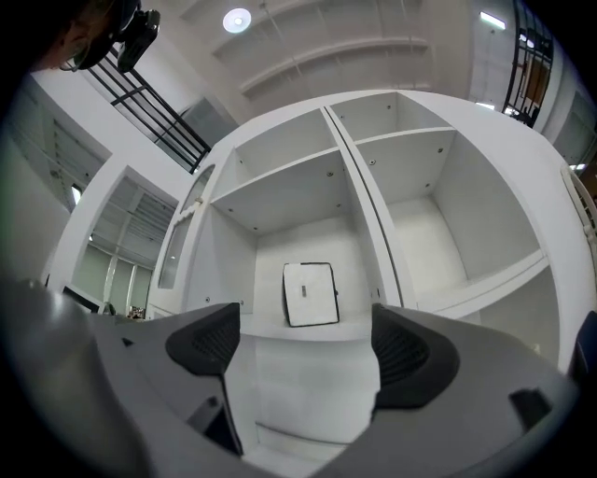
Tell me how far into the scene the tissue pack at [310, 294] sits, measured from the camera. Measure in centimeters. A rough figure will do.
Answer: The camera is 18 cm from the tissue pack at [310, 294].
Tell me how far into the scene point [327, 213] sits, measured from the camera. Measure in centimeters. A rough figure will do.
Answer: The camera is 46 cm from point [327, 213].
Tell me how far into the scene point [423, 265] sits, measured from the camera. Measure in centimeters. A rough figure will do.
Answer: The camera is 31 cm from point [423, 265].
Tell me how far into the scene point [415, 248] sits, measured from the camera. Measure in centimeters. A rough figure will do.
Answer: The camera is 34 cm from point [415, 248].
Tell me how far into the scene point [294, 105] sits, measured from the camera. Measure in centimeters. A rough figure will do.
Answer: The camera is 129 cm from point [294, 105].
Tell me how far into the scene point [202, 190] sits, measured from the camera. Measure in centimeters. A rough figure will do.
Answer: The camera is 47 cm from point [202, 190].
